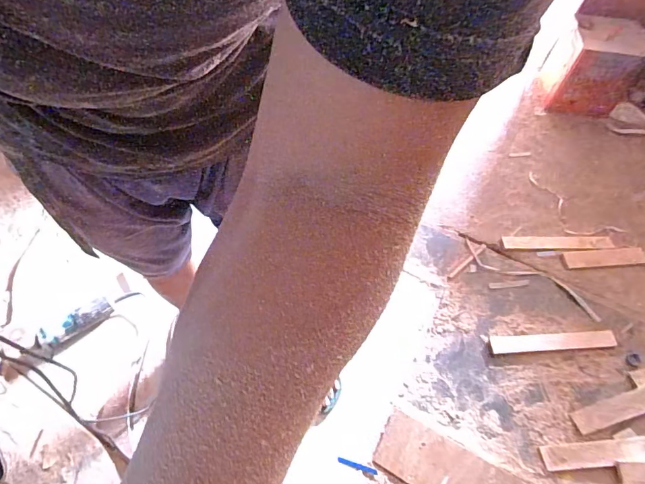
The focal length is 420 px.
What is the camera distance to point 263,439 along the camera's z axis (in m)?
0.170

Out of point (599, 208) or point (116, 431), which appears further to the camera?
point (599, 208)

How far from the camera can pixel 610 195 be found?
4.585ft

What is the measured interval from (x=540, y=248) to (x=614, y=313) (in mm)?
248

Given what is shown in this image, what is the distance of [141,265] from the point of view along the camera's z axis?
2.155ft

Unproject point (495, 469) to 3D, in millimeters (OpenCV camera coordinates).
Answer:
(365, 488, 952)

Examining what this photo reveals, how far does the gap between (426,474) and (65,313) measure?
0.952m

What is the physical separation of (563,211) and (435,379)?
2.211ft

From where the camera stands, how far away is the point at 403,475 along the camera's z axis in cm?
95.8

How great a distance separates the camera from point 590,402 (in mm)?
1059

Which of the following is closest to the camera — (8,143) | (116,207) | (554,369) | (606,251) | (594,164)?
(8,143)

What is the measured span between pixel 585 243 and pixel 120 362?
134.6cm

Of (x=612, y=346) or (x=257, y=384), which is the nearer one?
(x=257, y=384)

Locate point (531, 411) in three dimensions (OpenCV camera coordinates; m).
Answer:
(0.484, 0.397, 1.048)

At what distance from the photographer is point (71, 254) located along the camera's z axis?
1.207 m

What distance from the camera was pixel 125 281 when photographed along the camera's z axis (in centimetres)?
116.1

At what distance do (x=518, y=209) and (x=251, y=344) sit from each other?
1415 millimetres

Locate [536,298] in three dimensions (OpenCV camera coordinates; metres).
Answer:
(0.572, 0.152, 1.214)

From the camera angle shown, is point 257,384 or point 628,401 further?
point 628,401

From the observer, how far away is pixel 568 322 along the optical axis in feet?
3.853

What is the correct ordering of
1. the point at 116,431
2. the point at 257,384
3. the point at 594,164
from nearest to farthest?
the point at 257,384, the point at 116,431, the point at 594,164

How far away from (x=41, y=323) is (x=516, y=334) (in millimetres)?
1233

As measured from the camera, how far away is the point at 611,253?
1287 millimetres
